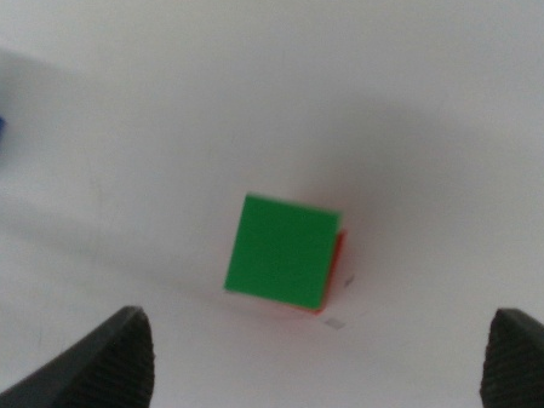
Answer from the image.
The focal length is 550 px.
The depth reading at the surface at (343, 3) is 15.1 in.
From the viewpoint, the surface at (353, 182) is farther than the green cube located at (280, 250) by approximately 4.3 in.
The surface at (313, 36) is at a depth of 15.1 in.
